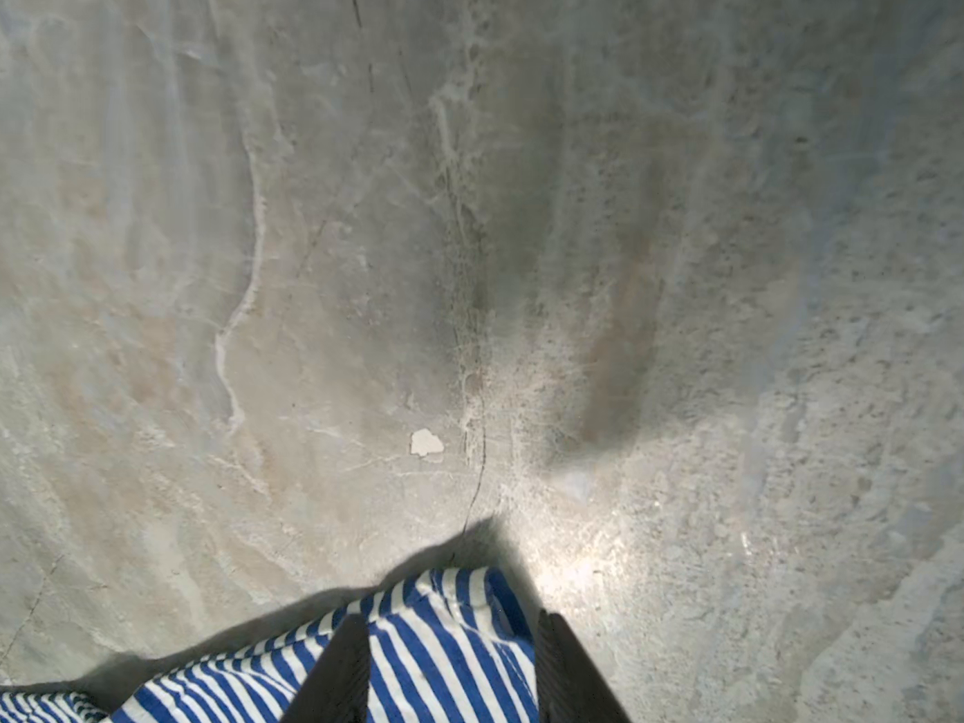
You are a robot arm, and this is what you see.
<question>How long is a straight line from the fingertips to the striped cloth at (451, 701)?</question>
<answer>Approx. 2.5 inches</answer>
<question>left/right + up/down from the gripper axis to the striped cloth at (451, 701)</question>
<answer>Right: 0.1 inches; down: 2.4 inches</answer>
